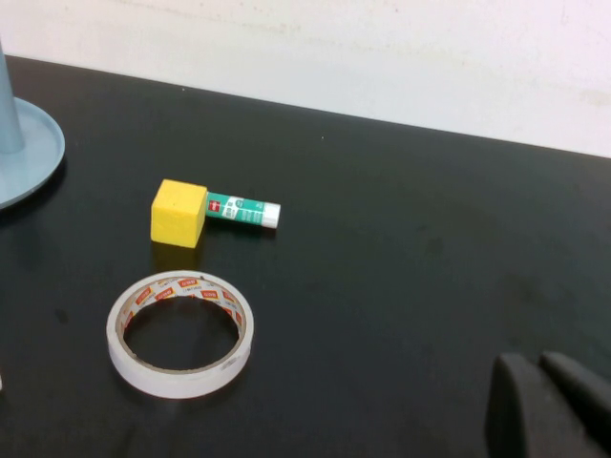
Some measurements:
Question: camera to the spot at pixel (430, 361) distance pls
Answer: 16.1 inches.

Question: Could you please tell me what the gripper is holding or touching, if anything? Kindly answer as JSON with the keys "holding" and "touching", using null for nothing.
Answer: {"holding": null, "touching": null}

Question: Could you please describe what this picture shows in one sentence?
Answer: A roll of tape, a yellow block, a small green and white tube and part of a light blue object rest on a dark surface in front of a pale wall, with a dark gripper at the lower right.

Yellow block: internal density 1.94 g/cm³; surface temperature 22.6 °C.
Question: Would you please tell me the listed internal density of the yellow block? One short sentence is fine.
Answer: The listed internal density of the yellow block is 1.94 g/cm³.

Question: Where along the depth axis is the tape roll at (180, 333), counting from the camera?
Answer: 15.3 inches.

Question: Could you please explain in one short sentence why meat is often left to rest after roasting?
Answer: Resting helps the meat hold on to its juices when it is cut.

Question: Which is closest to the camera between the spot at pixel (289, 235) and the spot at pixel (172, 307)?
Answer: The spot at pixel (172, 307).

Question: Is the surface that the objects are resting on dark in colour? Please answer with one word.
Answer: Yes

